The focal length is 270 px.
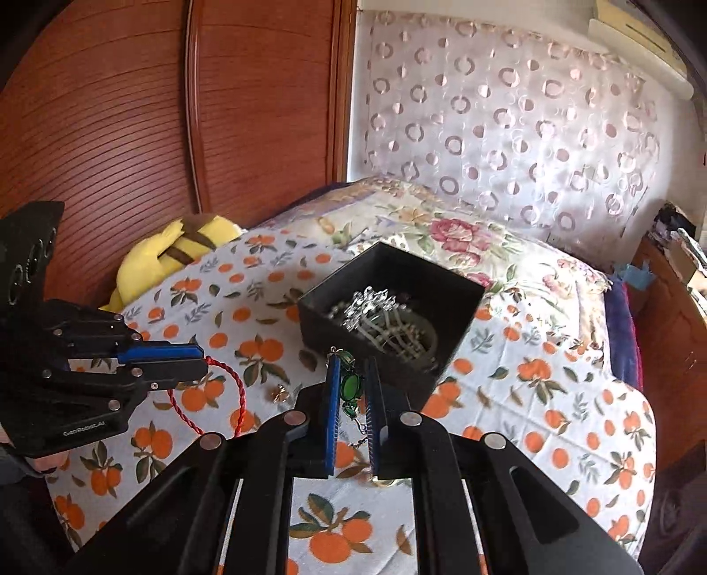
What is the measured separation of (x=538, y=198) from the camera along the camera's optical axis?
149.9cm

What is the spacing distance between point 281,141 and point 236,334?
96.0 centimetres

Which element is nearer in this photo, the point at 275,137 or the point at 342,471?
the point at 342,471

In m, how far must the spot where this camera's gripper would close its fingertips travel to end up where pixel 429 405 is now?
0.115

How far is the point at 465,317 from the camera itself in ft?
0.830

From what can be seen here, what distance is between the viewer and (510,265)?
0.893m

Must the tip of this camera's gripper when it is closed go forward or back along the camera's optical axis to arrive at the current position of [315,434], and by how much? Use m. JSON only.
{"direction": "back", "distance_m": 0.054}

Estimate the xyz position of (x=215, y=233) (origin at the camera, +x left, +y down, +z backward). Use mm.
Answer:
(310, -148, -552)

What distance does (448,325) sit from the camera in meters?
0.266

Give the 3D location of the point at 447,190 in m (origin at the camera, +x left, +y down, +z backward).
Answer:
(-0.735, -0.825, -1.887)

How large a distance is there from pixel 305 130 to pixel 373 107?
3.872 ft

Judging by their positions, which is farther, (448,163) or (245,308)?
(448,163)

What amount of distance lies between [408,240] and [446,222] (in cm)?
27.9

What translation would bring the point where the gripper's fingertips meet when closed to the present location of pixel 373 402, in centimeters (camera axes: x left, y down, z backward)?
(-0.6, -0.1, 4.0)

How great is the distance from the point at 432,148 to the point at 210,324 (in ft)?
6.667

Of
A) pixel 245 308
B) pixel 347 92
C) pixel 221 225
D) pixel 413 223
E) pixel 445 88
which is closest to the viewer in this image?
pixel 245 308

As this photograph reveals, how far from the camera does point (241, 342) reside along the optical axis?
0.830 feet

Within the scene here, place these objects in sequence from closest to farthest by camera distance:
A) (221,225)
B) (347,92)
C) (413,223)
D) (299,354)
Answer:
(299,354) < (221,225) < (413,223) < (347,92)

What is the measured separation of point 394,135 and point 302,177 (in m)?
1.173

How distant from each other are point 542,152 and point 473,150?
0.515 meters

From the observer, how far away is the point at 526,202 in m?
1.573

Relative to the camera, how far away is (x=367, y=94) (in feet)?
5.691

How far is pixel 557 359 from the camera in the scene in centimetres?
23.7

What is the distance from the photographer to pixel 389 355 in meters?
0.180

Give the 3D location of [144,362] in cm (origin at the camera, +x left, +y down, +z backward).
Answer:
(12.0, 3.7, -12.0)

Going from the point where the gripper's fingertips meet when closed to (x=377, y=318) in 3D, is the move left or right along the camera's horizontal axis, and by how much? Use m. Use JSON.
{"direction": "right", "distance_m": 0.023}

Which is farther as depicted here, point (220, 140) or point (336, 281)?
point (220, 140)
